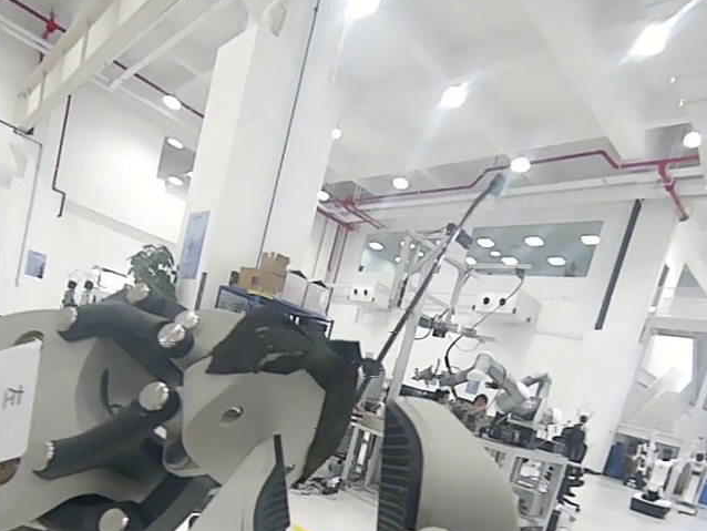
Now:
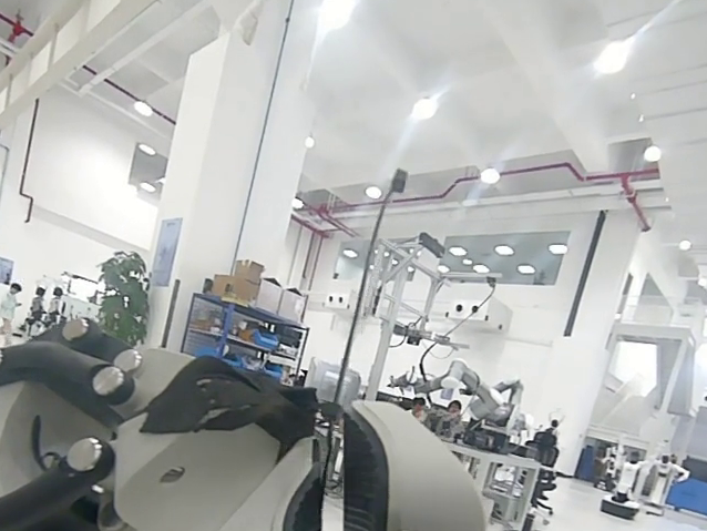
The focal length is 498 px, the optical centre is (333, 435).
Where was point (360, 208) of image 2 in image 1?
[387, 200]
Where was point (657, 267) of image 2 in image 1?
[695, 258]
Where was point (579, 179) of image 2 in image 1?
[613, 166]
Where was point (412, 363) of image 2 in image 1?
[437, 355]
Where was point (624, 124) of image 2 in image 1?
[662, 109]
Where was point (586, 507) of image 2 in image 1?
[615, 504]
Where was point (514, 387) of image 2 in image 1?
[542, 381]
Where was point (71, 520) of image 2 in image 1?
[139, 457]
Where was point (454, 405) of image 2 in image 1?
[480, 398]
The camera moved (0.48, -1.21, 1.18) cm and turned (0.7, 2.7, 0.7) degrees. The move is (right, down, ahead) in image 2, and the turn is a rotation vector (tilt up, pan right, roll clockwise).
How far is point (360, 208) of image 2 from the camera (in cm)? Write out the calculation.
Match in image 1: (387, 200)
Lens distortion: small
With the camera's turn undone = (387, 200) rotated by (-0.7, -2.7, -0.7) degrees = (360, 208)
Shift in x = 360 − 360 = 0 px, too small to triangulate
Depth by eye ≈ 740.6 cm
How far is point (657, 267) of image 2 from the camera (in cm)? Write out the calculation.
Match in image 1: (695, 258)
Lens distortion: small
With the camera's turn undone = (695, 258) rotated by (-0.7, -2.7, -0.7) degrees = (657, 266)
Shift in y = 266 − 267 = -1 px, too small to triangulate
Depth by eye ≈ 669.9 cm
